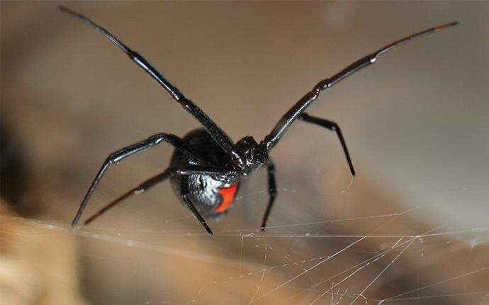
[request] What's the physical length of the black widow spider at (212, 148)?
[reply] approximately 3.4 cm
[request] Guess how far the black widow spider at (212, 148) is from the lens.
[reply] approximately 6.9 cm
